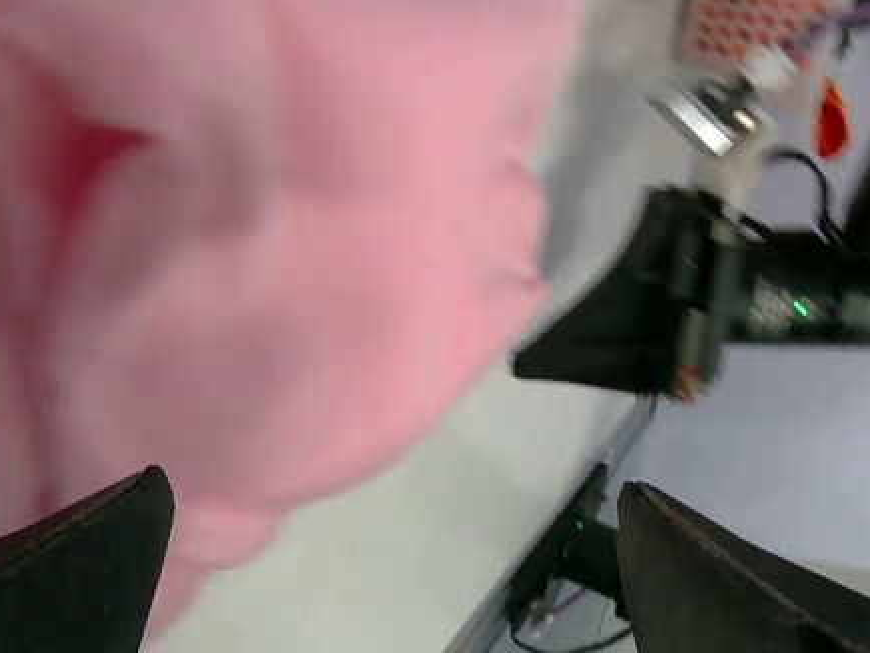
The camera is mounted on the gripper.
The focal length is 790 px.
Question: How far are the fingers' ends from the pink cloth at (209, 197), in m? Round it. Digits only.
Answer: 0.08

